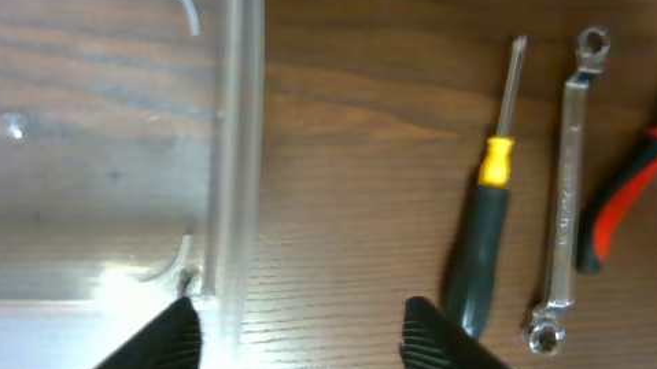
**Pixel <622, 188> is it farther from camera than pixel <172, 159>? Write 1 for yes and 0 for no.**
1

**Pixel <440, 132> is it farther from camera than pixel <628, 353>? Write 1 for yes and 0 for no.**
0

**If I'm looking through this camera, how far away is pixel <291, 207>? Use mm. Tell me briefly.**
210mm, roughly.

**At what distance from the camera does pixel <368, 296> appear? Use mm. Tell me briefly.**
222mm or so.

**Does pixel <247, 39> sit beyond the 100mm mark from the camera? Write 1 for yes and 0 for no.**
1

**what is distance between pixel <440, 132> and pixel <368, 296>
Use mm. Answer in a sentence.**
They're about 88mm apart.

